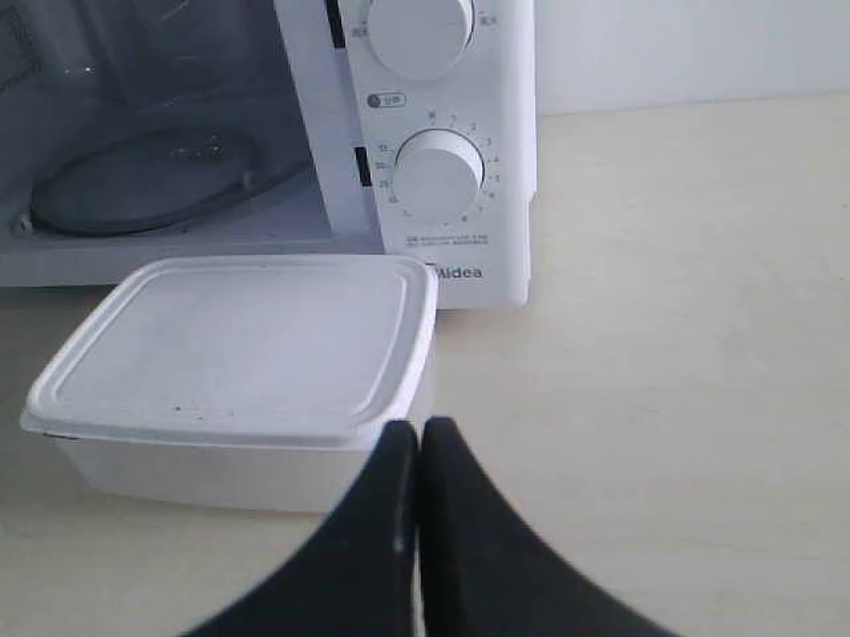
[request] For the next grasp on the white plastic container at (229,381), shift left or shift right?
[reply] Left
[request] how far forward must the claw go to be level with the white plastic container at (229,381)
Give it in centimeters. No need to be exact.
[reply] Roughly 17cm
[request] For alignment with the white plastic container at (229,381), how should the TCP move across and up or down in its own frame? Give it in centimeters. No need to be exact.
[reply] 9cm left, 7cm down
